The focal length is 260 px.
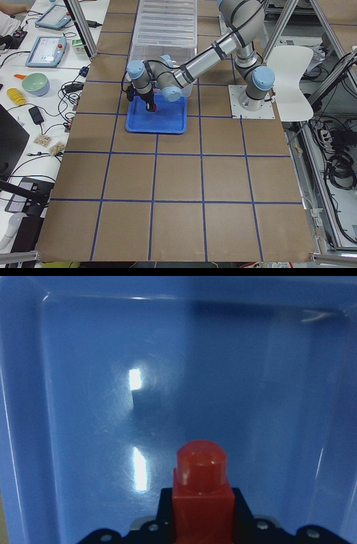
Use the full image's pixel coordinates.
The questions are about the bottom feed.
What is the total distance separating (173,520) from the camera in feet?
0.403

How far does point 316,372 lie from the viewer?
191 mm

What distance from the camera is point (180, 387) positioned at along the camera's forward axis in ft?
0.630

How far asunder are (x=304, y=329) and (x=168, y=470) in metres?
0.146

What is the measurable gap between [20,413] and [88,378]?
0.050 meters

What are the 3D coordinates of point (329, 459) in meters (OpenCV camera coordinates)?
(0.119, 0.039, 0.205)

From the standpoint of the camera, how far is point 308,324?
18.2 centimetres

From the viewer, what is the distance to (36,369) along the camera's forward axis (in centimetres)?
18.0

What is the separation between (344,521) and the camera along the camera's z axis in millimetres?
200

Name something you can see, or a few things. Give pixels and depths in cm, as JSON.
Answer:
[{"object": "red block", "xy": [201, 494], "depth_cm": 12.8}]

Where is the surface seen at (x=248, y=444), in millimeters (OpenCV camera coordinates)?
(54, 26, 206)

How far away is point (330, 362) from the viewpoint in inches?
7.45

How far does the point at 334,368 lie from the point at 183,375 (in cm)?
11.2

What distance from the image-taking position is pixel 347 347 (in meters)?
0.185

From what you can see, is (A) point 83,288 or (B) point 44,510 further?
(B) point 44,510

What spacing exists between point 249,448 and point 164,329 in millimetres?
112

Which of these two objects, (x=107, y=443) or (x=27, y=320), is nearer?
(x=27, y=320)

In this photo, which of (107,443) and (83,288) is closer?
(83,288)
